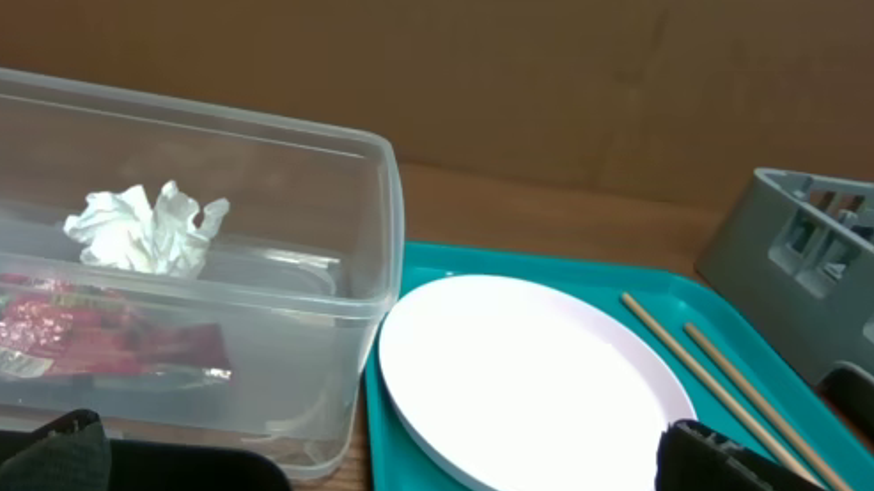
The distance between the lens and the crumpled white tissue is 0.33m.
